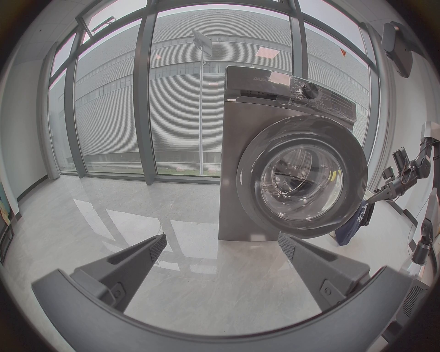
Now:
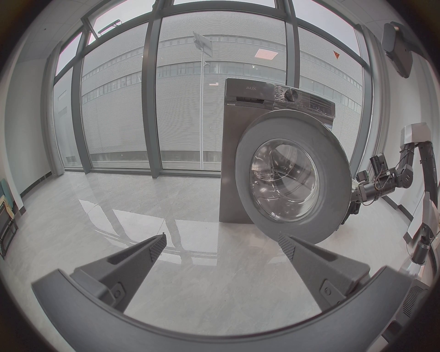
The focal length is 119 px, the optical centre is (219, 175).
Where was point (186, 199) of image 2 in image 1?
[183, 210]
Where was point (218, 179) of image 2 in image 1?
[218, 186]
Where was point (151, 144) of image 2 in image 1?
[144, 148]
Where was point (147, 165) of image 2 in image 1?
[141, 170]
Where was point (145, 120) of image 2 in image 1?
[137, 121]
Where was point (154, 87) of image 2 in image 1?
[148, 86]
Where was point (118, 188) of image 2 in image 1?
[111, 196]
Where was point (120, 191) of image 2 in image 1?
[113, 199]
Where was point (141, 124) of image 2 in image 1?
[134, 126]
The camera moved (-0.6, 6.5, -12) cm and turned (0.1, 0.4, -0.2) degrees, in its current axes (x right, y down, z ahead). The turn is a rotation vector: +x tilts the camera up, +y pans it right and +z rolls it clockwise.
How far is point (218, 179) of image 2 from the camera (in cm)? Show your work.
Same point in image 1: (218, 186)
Lens distortion: small
With the camera's turn undone = (218, 186) rotated by (-0.1, -0.4, 0.2) degrees = (217, 186)
Disparity in y = 186 − 179 = 7 px, too small to triangulate
Depth by eye ≈ 137.8 cm
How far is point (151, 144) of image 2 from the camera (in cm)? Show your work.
Same point in image 1: (144, 148)
Lens distortion: too large to triangulate
Depth by eye ≈ 118.1 cm
